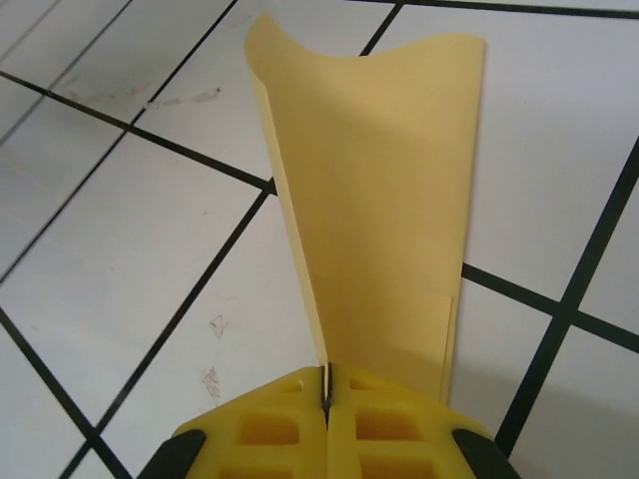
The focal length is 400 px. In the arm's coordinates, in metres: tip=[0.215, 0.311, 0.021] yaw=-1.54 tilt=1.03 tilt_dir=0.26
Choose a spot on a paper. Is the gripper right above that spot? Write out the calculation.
Paper: pixel (379, 220)
Going straight down, the gripper lands at: (344, 397)
Error right in the image ≈ 0.015 m
Error up in the image ≈ 0.050 m
Image right, in the arm's axes = (cos(yaw), sin(yaw)) = (cos(-1.54), sin(-1.54)) = (0.031, -1.000)
Image up, in the arm's axes = (-sin(yaw), cos(yaw)) = (1.000, 0.031)
Move = error right * image right + error up * image up = 0.015 * (0.031, -1.000) + 0.050 * (1.000, 0.031) = (0.050, -0.013) m
Goal = tip + move = (0.215, 0.311) + (0.050, -0.013) = (0.265, 0.298) m
Length of the move = sqrt(0.050^2 + (-0.013)^2) = 0.052 m
Lined up (within 0.02 m)? 0.052 >= 0.02, so no
